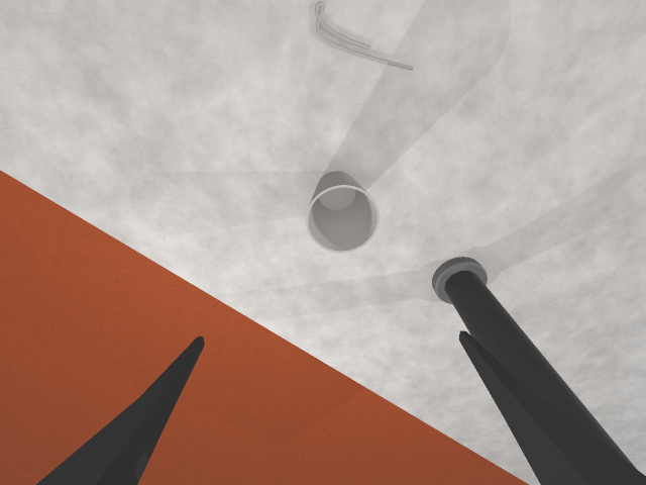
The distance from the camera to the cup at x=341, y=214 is 46.4 centimetres.
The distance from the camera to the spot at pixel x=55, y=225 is 144.0 centimetres.
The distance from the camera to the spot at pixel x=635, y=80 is 40.5 centimetres.
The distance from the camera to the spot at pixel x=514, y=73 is 39.7 centimetres.
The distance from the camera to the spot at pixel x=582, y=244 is 52.3 centimetres.
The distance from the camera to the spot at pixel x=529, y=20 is 37.1 centimetres.
